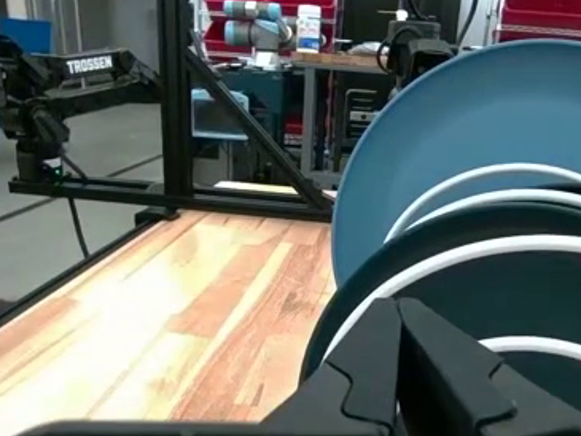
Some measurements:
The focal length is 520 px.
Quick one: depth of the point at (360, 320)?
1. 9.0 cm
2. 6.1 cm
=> 1
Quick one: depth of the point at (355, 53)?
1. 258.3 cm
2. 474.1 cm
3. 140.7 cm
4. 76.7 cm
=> 1
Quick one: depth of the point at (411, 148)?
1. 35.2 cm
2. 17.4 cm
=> 1
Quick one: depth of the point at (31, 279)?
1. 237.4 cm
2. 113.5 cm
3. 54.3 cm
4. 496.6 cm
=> 1
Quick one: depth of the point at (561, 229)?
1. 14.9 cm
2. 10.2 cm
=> 1
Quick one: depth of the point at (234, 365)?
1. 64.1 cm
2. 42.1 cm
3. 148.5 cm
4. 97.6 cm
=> 2
